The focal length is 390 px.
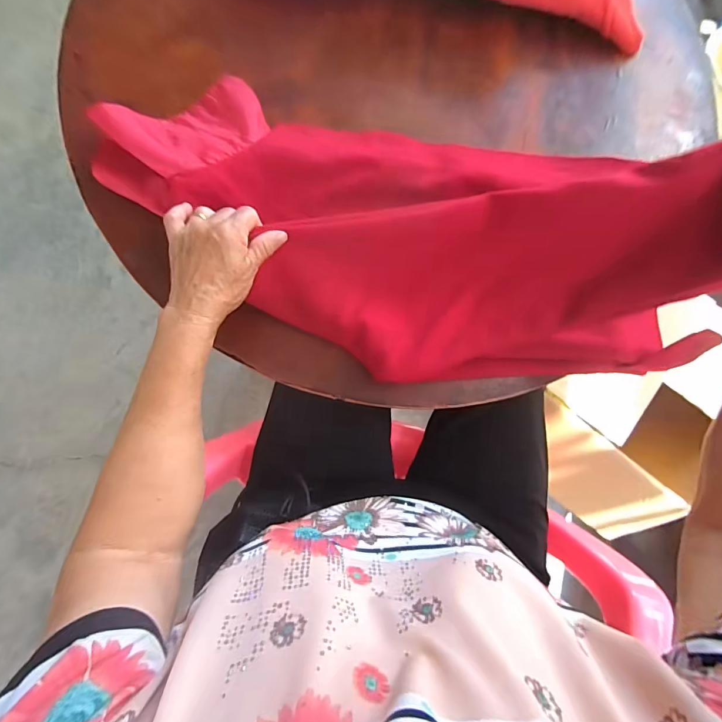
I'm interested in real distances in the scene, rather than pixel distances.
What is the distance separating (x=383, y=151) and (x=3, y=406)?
3.459ft

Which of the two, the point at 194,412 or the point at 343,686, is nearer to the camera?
the point at 343,686

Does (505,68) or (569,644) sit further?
(505,68)

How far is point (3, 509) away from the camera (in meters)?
0.937

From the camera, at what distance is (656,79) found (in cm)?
52.5

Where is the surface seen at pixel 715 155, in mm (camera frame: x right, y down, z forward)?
(303, -176, 318)

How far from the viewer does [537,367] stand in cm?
41.9

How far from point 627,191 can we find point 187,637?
1.537 feet

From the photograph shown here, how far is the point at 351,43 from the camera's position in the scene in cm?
49.6

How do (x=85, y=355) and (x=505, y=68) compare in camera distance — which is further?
(x=85, y=355)

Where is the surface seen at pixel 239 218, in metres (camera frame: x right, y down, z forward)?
(-0.112, -0.132, 0.359)

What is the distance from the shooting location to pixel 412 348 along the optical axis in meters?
0.399

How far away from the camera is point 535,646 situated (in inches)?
8.78

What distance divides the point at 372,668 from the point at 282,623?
5.5cm

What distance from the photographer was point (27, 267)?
3.114 ft

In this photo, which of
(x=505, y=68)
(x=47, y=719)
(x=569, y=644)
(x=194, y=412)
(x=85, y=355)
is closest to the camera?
(x=47, y=719)

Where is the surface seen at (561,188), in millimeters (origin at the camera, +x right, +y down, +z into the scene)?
(191, -165, 358)

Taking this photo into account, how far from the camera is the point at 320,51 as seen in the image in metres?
0.489

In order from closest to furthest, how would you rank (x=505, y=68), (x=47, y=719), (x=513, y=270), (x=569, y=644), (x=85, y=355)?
(x=47, y=719) < (x=569, y=644) < (x=513, y=270) < (x=505, y=68) < (x=85, y=355)

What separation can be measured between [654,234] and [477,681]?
37.1 centimetres

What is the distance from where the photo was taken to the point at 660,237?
13.31 inches

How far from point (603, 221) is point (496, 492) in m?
0.314

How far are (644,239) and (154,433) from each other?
0.456 m
